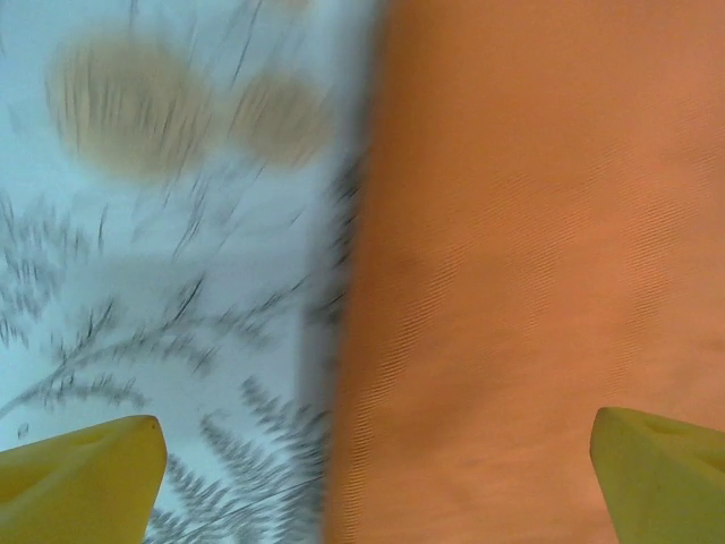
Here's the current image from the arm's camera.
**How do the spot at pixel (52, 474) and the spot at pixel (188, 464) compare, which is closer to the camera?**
the spot at pixel (52, 474)

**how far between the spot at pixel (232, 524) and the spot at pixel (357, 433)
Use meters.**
about 0.064m

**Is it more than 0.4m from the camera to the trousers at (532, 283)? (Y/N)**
N

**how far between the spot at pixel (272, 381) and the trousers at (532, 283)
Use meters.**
about 0.099m

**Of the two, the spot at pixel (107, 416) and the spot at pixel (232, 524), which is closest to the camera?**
the spot at pixel (107, 416)

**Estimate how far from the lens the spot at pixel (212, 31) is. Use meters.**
about 0.126m

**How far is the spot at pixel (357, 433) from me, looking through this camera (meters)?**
about 0.153m

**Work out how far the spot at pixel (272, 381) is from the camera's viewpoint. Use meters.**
about 0.159m

